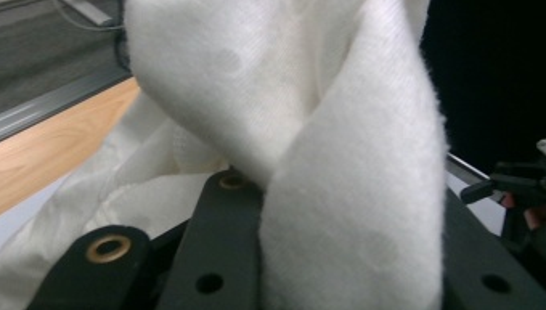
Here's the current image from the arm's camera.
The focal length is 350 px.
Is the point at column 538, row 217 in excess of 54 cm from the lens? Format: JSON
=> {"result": false}
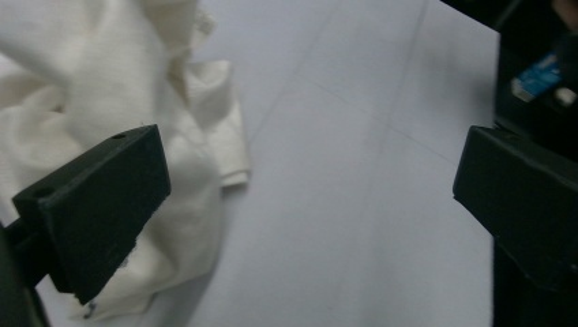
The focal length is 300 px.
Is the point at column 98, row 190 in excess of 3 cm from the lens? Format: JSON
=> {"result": true}
